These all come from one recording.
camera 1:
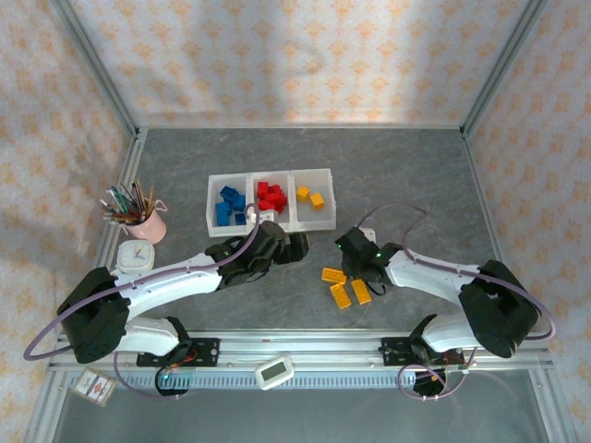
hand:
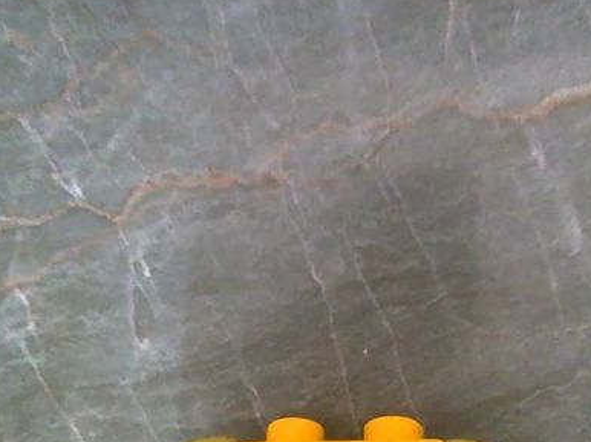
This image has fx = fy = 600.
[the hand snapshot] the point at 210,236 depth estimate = 10.9 cm
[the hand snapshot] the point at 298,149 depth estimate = 10.7 cm
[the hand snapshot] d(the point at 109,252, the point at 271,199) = 3.2 cm
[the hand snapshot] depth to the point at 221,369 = 10.8 cm
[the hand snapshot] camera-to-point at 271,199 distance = 10.7 cm
